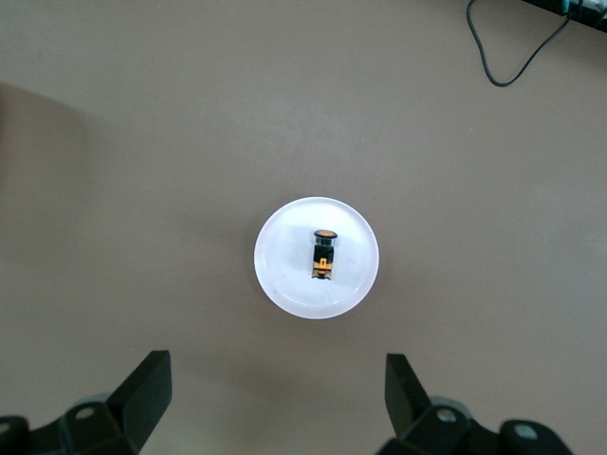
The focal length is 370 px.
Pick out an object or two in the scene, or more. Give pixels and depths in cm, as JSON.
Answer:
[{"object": "plate", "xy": [285, 280], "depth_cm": 56.3}]

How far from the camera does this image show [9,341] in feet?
1.928

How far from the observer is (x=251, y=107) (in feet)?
1.767

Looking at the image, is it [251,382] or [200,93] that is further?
[251,382]

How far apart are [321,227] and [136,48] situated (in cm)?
37.7

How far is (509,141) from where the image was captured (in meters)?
0.540

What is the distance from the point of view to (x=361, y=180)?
550mm

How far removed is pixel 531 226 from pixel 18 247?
0.794 meters

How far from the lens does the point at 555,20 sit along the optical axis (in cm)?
51.9

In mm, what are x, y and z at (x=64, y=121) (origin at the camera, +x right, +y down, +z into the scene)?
(-361, -161, 545)

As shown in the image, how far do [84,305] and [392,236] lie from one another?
49.6 cm

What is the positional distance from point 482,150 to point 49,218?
0.666 metres

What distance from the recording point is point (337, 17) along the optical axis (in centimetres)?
52.2

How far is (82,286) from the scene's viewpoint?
57.5cm

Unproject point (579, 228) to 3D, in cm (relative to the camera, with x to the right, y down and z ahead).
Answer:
(41.8, 0.0, 55.4)

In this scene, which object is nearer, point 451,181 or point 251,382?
point 451,181

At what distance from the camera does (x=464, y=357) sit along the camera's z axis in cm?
58.1
